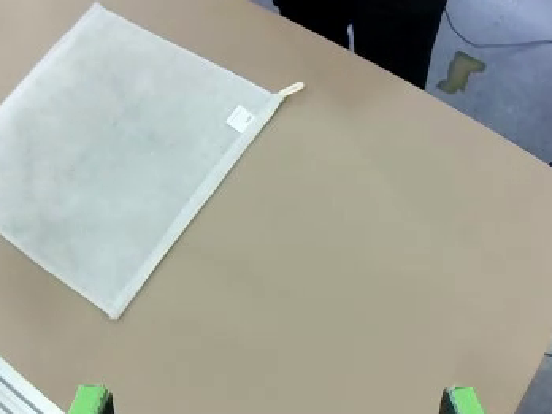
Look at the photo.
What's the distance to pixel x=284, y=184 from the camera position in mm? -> 703 mm
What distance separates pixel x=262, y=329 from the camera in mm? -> 632 mm
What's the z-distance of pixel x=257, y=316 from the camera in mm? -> 637 mm
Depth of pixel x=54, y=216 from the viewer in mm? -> 686 mm
